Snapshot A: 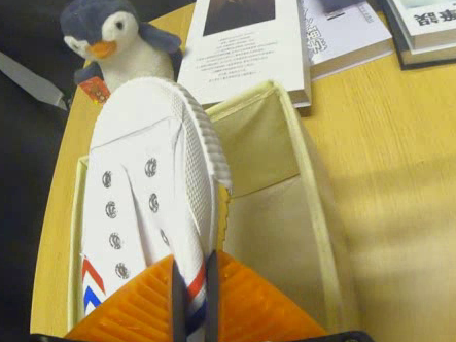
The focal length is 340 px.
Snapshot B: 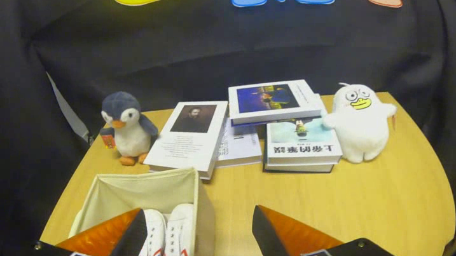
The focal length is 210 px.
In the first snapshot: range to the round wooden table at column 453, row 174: 29.6 centimeters.
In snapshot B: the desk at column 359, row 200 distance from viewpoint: 37.7 centimeters.
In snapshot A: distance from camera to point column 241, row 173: 32.7 centimeters.
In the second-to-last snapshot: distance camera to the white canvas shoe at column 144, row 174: 14.7 centimeters.
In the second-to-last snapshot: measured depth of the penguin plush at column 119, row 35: 37.0 centimeters.
